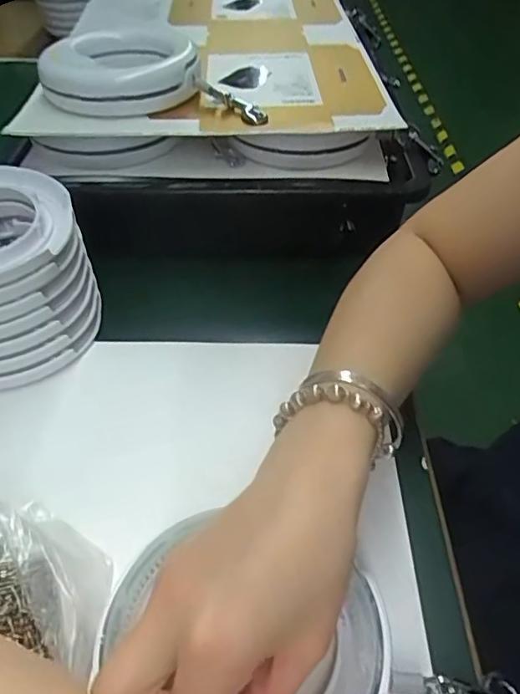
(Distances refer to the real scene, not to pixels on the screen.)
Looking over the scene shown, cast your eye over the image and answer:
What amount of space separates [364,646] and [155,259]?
34.1 cm

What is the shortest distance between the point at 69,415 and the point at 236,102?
0.916 feet

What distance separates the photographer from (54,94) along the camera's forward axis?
439 mm

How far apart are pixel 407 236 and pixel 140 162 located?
231mm

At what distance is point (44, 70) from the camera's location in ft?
1.44

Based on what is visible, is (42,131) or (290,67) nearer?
(42,131)

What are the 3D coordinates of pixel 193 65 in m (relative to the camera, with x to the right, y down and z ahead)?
(-0.052, -0.221, 0.437)

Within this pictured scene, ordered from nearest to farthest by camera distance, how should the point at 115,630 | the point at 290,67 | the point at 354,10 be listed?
the point at 115,630, the point at 290,67, the point at 354,10

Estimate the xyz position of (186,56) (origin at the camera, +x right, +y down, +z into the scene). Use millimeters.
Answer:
(-56, -224, 428)

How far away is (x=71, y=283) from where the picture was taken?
38.3 centimetres

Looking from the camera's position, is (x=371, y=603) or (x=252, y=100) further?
(x=252, y=100)

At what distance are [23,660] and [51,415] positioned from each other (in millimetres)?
233

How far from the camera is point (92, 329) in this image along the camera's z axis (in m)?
0.42

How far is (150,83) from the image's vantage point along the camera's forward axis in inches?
16.56

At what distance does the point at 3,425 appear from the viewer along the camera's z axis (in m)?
0.40

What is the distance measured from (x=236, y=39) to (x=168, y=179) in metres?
0.23

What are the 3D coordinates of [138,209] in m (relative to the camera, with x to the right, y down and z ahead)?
(-0.098, -0.111, 0.448)

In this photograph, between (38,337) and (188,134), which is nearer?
(38,337)

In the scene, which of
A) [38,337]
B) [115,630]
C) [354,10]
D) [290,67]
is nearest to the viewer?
[115,630]

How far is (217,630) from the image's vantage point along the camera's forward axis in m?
0.19

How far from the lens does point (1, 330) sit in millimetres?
354

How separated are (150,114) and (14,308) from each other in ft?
0.65

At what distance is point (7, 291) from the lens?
339 mm
